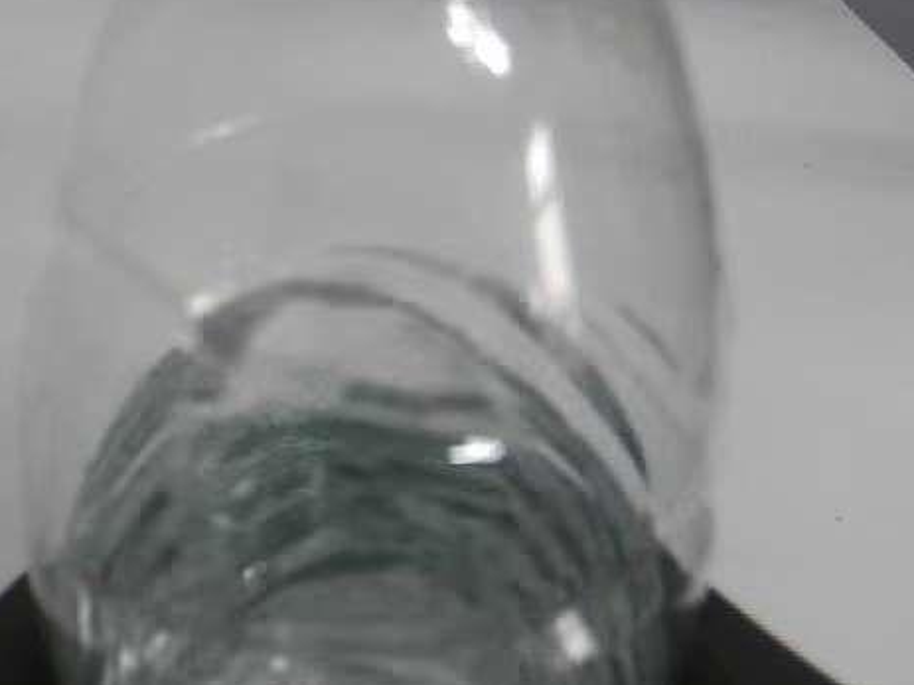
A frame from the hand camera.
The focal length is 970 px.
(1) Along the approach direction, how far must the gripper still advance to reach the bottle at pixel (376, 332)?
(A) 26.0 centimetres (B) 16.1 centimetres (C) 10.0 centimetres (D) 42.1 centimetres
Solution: B
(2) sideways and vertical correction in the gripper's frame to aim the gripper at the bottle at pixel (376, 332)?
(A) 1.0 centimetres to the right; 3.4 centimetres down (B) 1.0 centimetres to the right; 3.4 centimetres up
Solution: A
